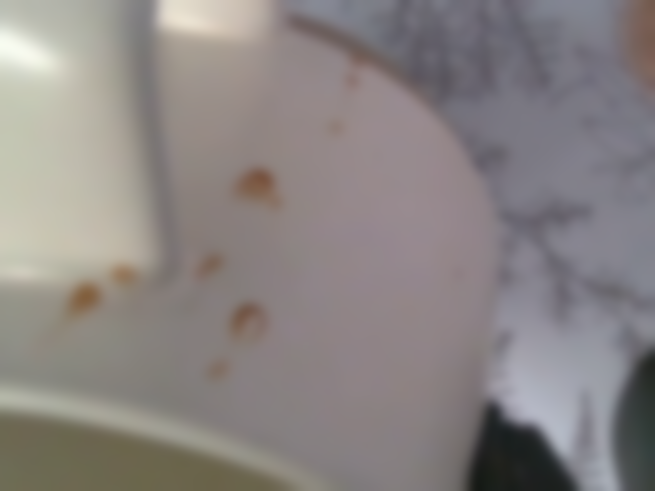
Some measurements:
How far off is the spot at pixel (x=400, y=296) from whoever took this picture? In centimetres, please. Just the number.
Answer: 8.1
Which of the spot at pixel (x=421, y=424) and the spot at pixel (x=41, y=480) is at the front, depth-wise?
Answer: spot at pixel (x=421, y=424)
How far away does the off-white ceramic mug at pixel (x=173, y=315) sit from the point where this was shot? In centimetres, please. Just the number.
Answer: 6.6
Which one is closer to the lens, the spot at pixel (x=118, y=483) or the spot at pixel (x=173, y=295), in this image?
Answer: spot at pixel (x=173, y=295)
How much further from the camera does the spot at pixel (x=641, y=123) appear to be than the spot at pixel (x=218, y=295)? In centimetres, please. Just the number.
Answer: 8.4
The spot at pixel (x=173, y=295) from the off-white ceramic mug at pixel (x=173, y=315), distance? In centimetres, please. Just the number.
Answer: 0.2
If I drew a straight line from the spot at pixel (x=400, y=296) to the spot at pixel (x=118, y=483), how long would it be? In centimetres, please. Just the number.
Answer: 7.0
